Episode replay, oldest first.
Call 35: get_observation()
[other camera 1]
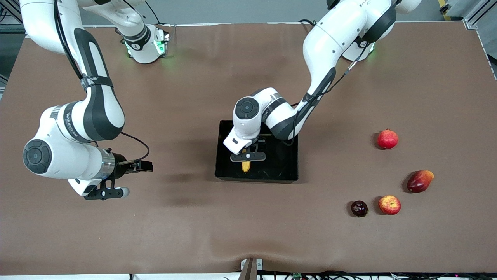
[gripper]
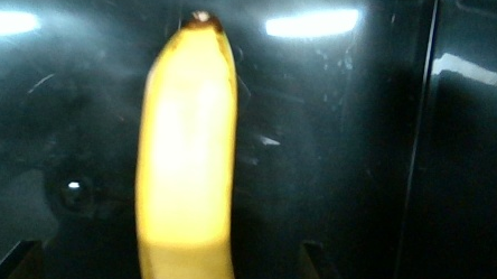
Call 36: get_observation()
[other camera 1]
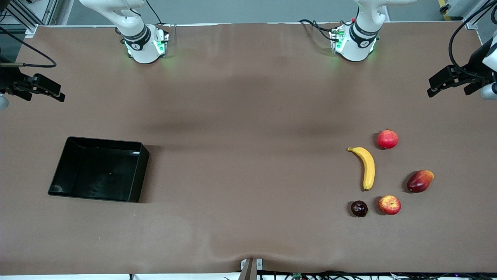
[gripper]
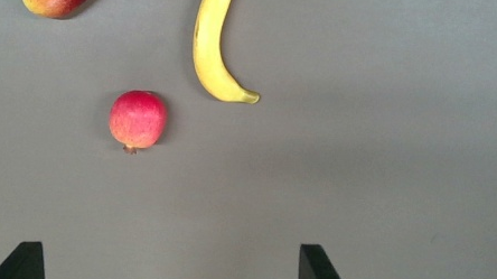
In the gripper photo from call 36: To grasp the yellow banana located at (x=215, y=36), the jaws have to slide right.
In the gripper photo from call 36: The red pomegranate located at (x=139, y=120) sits 42 centimetres from the gripper's fingertips.
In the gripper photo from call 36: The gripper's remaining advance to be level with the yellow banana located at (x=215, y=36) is 43 centimetres.
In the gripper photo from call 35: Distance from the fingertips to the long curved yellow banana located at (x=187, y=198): 3 centimetres.
